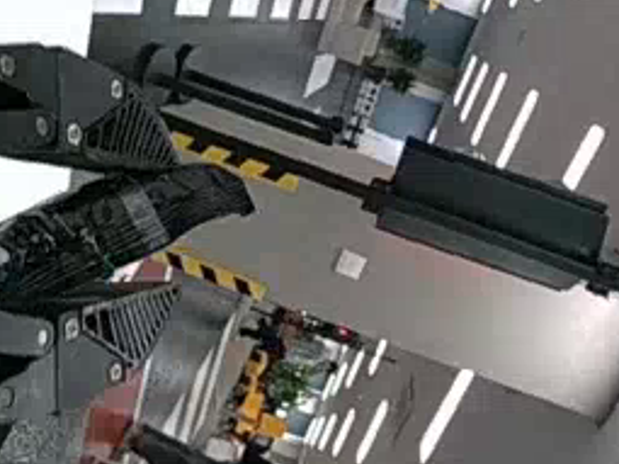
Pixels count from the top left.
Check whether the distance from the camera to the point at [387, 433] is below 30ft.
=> Yes.
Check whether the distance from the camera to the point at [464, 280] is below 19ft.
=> Yes.
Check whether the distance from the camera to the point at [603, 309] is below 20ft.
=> Yes.
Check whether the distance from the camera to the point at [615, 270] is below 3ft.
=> No.
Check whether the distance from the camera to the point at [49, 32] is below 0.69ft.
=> No.
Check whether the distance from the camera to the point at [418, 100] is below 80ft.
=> Yes.
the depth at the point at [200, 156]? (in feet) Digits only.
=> 8.1
